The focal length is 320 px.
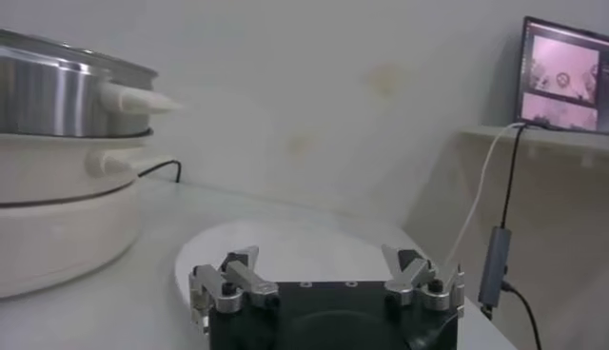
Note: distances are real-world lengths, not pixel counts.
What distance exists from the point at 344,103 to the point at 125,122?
0.478m

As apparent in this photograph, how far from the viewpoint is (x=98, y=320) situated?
0.275m

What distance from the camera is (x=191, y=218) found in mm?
530

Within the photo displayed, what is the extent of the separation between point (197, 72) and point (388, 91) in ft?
1.351

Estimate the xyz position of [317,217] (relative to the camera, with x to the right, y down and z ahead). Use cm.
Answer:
(2.0, 8.3, 67.7)

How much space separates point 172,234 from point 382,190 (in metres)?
0.470

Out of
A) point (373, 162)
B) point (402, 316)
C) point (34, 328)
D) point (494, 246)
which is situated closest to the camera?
point (402, 316)

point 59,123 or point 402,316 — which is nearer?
point 402,316

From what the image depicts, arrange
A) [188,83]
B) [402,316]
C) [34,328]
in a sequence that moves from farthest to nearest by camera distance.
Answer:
1. [188,83]
2. [34,328]
3. [402,316]

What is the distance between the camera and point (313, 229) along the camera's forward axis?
0.537 meters

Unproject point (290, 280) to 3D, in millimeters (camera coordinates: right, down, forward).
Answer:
(-22, 126, 392)

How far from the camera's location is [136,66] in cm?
31.4

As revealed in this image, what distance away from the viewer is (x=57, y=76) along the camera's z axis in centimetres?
24.8

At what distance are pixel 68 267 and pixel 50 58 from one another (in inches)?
7.38

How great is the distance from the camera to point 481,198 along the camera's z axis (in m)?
0.738

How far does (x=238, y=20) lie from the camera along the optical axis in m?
0.630

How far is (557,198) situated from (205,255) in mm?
756

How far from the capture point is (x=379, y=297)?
0.497ft

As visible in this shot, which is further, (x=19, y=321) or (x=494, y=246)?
(x=494, y=246)

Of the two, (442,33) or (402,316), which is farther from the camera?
(442,33)

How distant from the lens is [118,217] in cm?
34.2

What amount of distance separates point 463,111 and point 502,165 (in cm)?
14.8

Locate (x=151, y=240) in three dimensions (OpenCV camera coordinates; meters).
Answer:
(-0.214, 0.084, 0.429)
